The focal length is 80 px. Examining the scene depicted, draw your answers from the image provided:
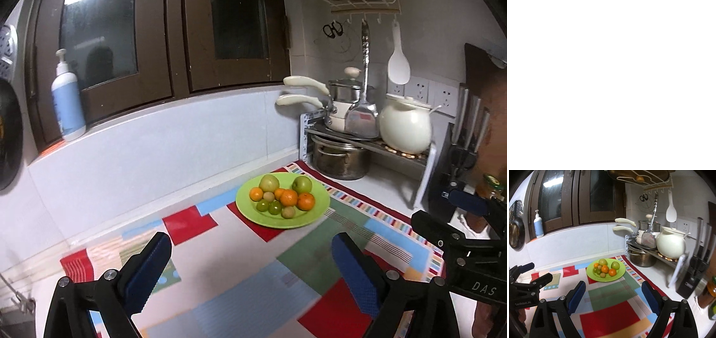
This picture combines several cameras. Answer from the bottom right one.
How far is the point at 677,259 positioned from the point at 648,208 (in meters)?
0.379

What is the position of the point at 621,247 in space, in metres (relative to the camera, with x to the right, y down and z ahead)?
(0.060, -0.087, 0.600)

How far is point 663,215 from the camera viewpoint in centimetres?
41.5

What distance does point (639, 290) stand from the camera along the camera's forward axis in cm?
31.9

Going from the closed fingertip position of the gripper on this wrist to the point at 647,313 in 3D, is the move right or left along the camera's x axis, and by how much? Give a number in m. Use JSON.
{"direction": "right", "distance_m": 0.117}

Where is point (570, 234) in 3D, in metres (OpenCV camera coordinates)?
(-0.256, -0.143, 0.410)

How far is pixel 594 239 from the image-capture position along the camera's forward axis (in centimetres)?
48.9

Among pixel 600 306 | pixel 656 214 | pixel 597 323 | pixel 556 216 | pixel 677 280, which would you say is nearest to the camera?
pixel 597 323

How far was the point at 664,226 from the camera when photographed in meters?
0.444

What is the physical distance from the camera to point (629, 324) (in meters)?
0.189

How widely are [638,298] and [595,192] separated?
26.69 inches

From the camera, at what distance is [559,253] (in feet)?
1.386

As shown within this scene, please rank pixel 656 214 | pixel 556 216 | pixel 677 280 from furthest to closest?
pixel 656 214 > pixel 556 216 > pixel 677 280

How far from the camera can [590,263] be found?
1.602ft

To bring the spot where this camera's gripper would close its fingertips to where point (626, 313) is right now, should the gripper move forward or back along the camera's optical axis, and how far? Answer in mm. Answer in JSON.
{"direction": "forward", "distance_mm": 98}

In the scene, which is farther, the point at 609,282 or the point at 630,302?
the point at 609,282

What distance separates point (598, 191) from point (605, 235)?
13.66 inches

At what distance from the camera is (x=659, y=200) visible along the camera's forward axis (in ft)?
1.167

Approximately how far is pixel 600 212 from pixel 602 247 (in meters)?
0.254

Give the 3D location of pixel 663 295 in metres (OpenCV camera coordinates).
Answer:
(0.219, 0.161, 0.275)

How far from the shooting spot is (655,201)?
320 mm

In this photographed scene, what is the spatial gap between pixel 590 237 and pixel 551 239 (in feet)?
0.857

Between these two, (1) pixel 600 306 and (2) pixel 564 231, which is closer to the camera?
(1) pixel 600 306

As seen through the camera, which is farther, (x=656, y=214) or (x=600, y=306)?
(x=656, y=214)

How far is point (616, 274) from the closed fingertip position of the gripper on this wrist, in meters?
0.283

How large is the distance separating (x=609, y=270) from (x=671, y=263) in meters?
0.300

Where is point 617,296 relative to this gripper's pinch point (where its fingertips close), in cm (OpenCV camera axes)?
(1.6, 11.7, 16.9)
